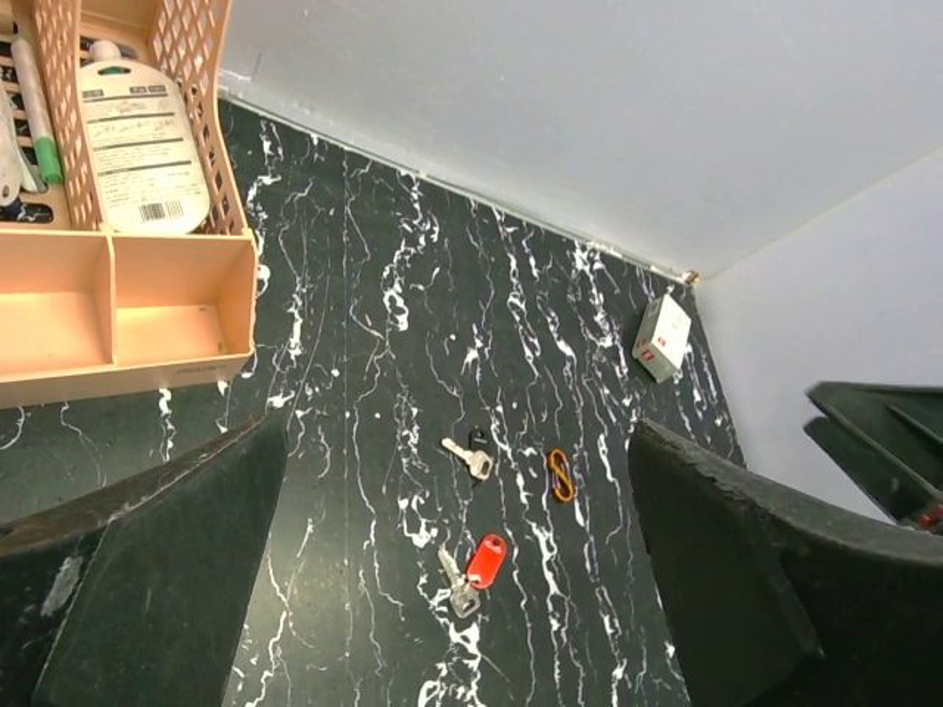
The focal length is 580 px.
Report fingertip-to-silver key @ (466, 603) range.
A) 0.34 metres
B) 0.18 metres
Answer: A
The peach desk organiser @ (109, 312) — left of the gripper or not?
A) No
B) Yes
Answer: B
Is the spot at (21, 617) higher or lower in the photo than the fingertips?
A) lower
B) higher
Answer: A
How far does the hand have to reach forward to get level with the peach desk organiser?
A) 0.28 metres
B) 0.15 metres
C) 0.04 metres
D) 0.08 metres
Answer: B
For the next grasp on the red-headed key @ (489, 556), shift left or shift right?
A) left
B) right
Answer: B
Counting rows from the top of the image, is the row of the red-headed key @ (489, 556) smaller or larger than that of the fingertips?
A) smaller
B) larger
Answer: B
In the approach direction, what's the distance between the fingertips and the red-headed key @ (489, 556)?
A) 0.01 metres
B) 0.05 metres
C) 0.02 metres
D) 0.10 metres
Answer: D
